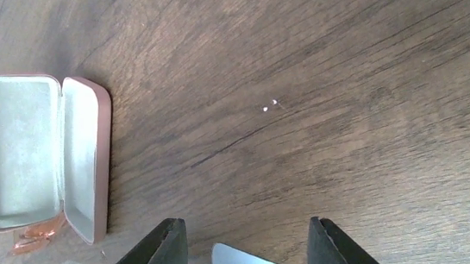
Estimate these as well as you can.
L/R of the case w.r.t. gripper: left
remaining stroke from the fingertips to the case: 0.231m
